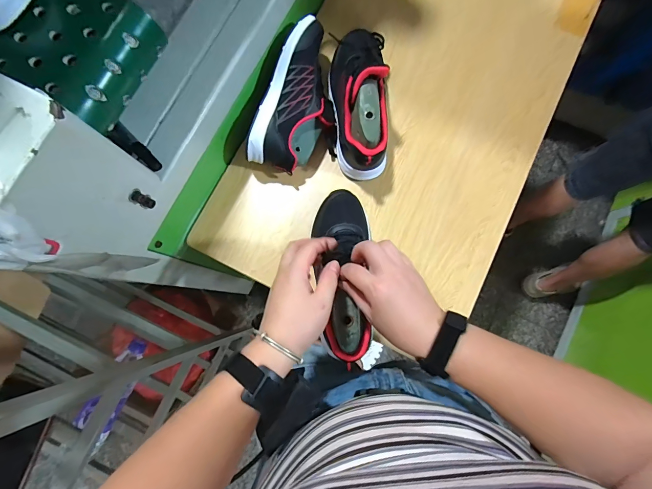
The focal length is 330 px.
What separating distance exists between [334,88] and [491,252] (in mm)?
378

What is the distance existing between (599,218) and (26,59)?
5.688 feet

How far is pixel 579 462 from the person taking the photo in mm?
283

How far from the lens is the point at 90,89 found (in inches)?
13.41

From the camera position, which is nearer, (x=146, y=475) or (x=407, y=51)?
(x=146, y=475)

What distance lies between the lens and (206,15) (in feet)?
1.575

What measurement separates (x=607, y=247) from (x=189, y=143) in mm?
1135

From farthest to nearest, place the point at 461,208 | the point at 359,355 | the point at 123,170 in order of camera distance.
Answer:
the point at 461,208, the point at 359,355, the point at 123,170

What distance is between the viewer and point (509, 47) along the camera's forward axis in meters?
0.577

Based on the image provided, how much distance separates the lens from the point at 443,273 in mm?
541

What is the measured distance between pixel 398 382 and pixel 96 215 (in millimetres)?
397

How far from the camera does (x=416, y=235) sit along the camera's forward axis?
1.827 feet

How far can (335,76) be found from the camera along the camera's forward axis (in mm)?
565

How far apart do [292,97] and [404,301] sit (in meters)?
0.361

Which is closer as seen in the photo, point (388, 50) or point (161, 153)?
point (161, 153)

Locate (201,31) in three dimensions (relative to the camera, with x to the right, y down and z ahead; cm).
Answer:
(-18.0, -30.7, 47.6)

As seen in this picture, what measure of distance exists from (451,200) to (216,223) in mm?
402

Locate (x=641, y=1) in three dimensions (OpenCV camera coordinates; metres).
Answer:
(0.838, -0.645, 0.878)

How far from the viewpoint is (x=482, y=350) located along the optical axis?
33.4 cm

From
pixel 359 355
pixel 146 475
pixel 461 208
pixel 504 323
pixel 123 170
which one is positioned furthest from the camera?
pixel 504 323

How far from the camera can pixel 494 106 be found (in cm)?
58.1

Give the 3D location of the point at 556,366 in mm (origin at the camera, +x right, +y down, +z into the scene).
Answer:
(218, 116, 313)

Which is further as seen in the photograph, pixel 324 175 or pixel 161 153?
pixel 324 175
